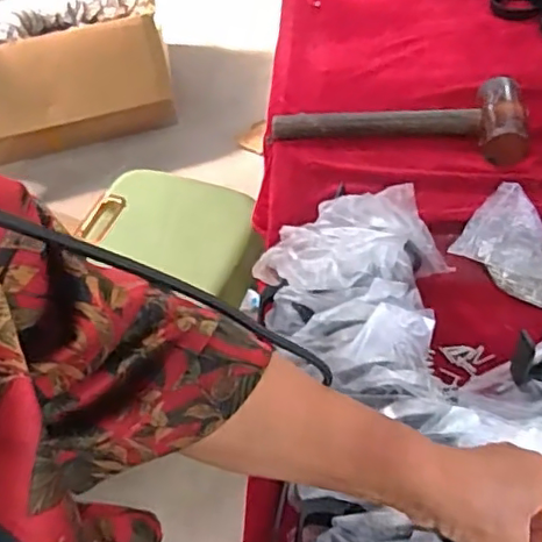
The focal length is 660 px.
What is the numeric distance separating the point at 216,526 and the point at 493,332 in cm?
77.9

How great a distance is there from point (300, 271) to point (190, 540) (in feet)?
2.820

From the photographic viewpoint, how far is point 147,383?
0.356m

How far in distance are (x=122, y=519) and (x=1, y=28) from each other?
60.88 inches

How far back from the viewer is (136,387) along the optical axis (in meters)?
0.356

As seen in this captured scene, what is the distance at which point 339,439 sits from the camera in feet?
1.241

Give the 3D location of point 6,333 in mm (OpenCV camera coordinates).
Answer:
(-84, 20, 209)

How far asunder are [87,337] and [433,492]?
8.42 inches

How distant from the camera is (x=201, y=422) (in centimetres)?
36.9

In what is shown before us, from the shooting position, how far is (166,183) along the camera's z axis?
117.6 centimetres

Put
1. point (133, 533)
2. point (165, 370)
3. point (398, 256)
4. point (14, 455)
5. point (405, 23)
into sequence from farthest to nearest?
1. point (405, 23)
2. point (398, 256)
3. point (133, 533)
4. point (165, 370)
5. point (14, 455)

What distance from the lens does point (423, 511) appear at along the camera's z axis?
386 millimetres

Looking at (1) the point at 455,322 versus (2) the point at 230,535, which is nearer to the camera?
(1) the point at 455,322

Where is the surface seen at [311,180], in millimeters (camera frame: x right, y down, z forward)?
(46, -104, 755)

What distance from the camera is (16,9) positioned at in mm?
1687

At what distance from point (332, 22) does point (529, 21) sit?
0.925ft

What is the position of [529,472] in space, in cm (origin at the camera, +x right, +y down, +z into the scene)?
(15.9, 12.4, 40.8)

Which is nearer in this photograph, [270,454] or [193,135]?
[270,454]

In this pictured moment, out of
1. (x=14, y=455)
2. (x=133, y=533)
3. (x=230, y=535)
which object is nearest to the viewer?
(x=14, y=455)

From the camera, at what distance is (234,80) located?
202.4cm

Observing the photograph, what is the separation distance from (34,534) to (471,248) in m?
0.541

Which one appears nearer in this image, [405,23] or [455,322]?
[455,322]

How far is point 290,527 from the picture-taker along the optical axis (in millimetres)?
504
